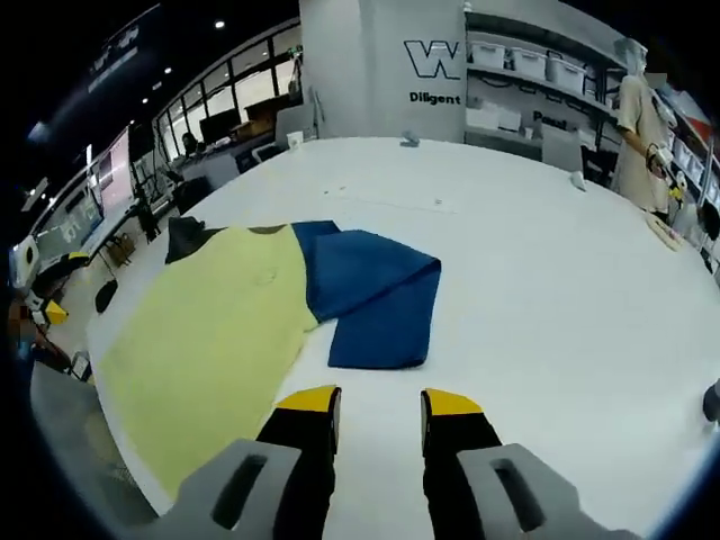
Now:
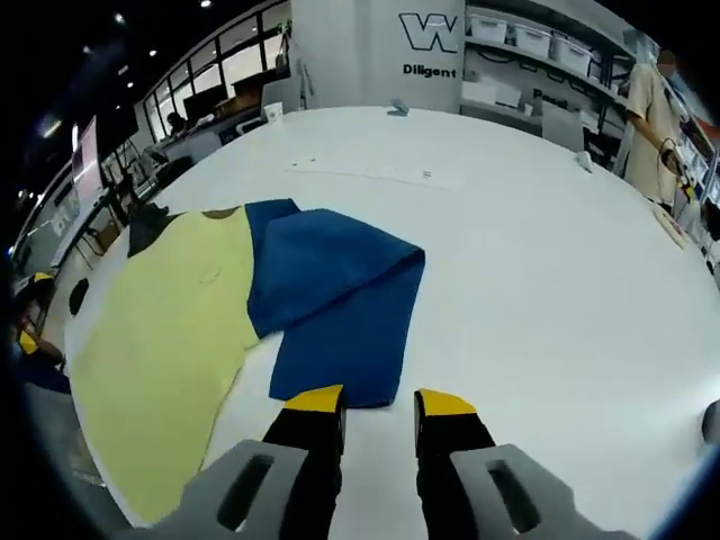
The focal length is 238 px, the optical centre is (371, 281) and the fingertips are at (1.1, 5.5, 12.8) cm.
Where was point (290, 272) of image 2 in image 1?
[340, 276]
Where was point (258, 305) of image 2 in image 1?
[315, 299]
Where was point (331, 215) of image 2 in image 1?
[366, 234]
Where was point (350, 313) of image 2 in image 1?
[387, 305]
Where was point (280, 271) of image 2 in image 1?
[330, 274]
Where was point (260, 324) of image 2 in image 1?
[319, 313]
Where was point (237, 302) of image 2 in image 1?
[296, 298]
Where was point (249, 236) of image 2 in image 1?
[298, 248]
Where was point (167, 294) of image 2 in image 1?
[220, 293]
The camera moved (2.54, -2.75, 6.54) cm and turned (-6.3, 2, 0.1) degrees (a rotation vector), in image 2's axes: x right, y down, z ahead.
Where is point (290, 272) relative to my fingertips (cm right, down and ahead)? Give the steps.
In image 1: (340, 276)
Lens distortion: too large to triangulate
Depth ≈ 20.1 cm
Right of the camera ≈ -7.1 cm
Down from the camera ≈ -0.7 cm
Offset = (right, down, depth) - fingertips = (-7.1, -0.7, 20.1) - (1.1, 5.5, 12.8) = (-8.2, -6.2, 7.3) cm
Between the fingers? no
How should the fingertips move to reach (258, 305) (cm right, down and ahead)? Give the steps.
In image 1: (315, 299)
Lens distortion: too large to triangulate
Depth ≈ 18.1 cm
Right of the camera ≈ -9.4 cm
Down from the camera ≈ 2.0 cm
Offset = (right, down, depth) - fingertips = (-9.4, 2.0, 18.1) - (1.1, 5.5, 12.8) = (-10.5, -3.5, 5.3) cm
Between the fingers? no
